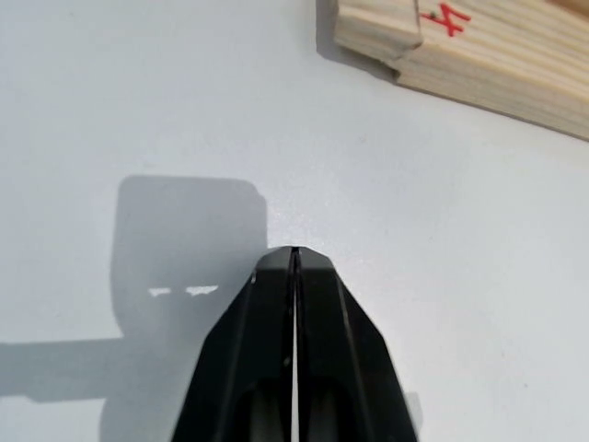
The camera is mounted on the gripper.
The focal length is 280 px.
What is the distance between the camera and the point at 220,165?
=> about 104 mm
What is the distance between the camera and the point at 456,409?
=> about 110 mm
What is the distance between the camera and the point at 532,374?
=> about 119 mm
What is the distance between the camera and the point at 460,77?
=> about 116 mm
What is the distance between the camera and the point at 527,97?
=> about 121 mm
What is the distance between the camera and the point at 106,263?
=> about 92 mm
